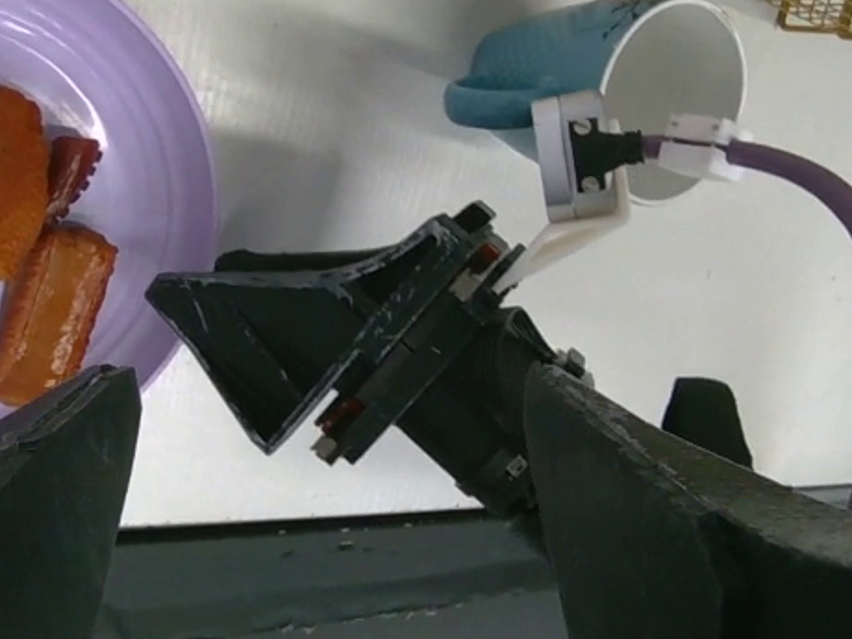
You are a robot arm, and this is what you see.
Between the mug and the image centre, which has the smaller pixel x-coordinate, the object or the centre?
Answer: the centre
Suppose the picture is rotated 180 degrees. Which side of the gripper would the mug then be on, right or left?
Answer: left
